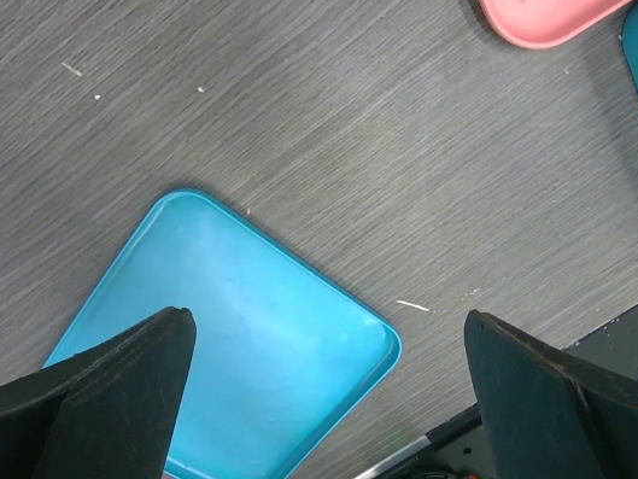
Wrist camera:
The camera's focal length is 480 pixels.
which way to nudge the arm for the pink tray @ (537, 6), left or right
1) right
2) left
1
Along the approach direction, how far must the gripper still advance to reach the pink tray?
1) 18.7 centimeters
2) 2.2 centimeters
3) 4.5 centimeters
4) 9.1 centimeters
1
